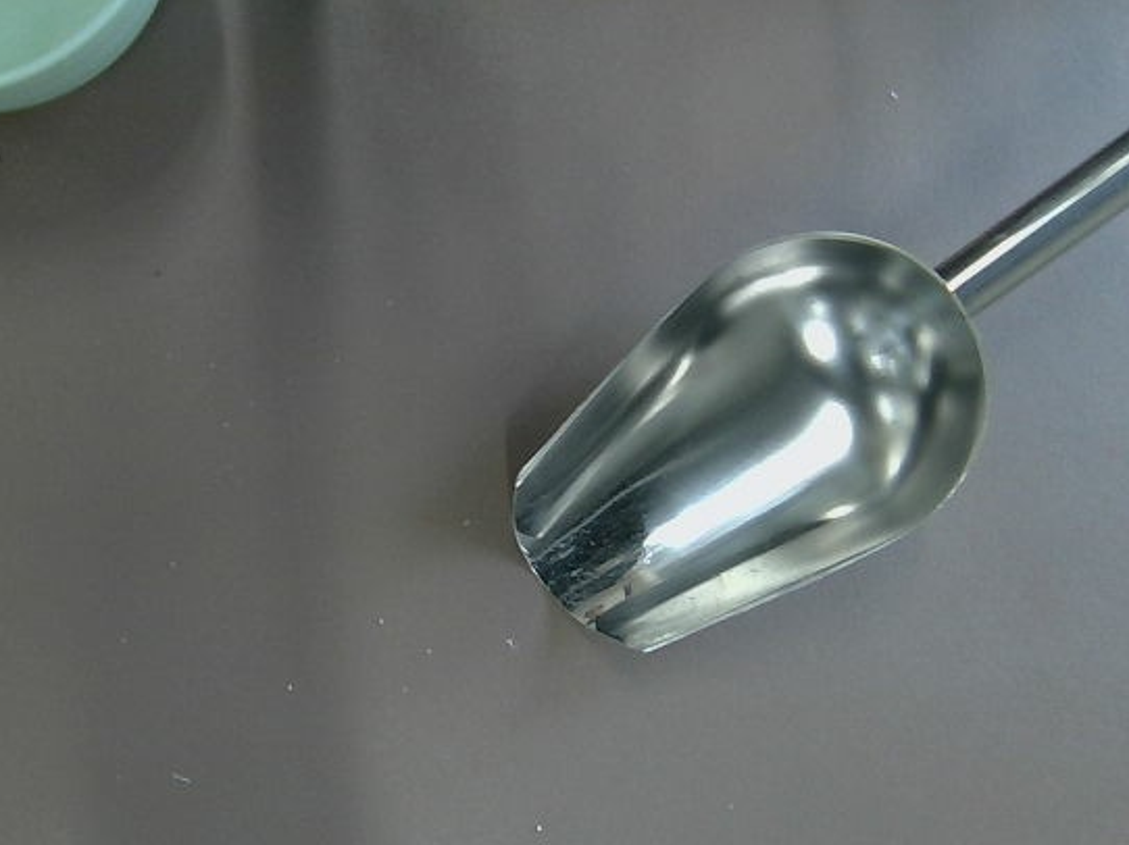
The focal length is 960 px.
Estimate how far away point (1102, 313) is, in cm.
32.6
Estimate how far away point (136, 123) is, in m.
0.320
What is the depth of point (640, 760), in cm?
32.4
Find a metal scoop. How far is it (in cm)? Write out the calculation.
Pixel: (759, 442)
Opposite edges: (777, 243), (918, 524)
Apparent span = sqrt((918 - 777)^2 + (524 - 243)^2) = 314 px
True span: about 9.6 cm
Distance = focal length * true span / apparent span = 960 * 9.6 / 314 = 29.4 cm
